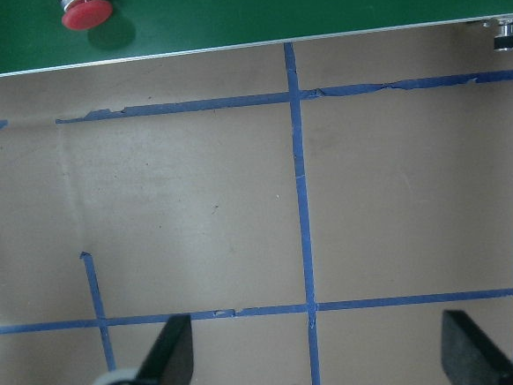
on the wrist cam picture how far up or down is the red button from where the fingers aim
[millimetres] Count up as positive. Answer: +162
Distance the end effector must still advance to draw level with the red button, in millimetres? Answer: 176
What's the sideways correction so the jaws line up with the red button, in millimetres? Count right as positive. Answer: -166
